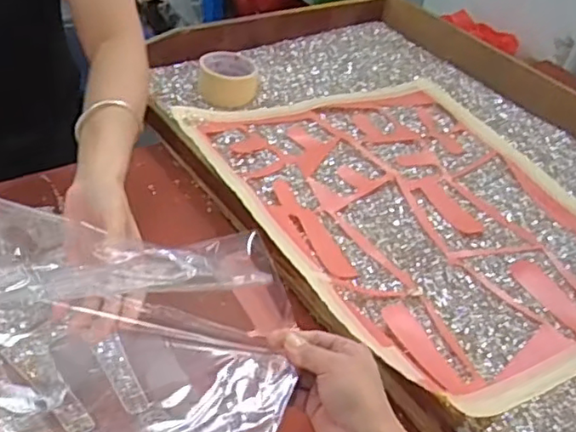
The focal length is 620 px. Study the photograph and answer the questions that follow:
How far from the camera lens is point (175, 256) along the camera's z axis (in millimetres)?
486

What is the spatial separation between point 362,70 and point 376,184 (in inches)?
13.36

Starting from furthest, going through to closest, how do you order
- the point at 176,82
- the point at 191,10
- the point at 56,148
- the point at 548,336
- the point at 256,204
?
the point at 191,10 > the point at 176,82 > the point at 56,148 > the point at 256,204 > the point at 548,336

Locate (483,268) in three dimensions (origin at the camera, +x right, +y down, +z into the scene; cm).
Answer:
(23.9, 6.4, 74.4)

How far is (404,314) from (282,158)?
31.1 centimetres

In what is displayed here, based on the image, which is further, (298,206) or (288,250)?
(298,206)

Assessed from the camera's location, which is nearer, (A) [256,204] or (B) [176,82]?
(A) [256,204]

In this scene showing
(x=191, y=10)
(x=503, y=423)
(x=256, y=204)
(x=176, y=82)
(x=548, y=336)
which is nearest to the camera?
(x=503, y=423)

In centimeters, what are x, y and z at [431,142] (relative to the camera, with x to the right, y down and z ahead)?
(22.5, -11.5, 96.0)

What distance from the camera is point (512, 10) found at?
1.344 m

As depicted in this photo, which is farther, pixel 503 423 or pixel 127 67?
pixel 127 67

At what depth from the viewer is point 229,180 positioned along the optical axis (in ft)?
2.505

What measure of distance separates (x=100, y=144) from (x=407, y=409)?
1.289 ft

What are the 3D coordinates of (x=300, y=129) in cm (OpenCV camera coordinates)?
(2.0, -13.3, 94.9)

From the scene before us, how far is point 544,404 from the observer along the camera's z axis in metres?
0.589

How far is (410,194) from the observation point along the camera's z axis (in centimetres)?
84.2

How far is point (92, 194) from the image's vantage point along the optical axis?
564 millimetres

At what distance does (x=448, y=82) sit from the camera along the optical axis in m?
1.105

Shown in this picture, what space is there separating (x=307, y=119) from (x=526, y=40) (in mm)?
643

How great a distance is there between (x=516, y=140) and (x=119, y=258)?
2.280 feet

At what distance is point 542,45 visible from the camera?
130.0cm

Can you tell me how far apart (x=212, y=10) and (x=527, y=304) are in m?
1.424

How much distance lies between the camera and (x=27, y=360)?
0.590 metres
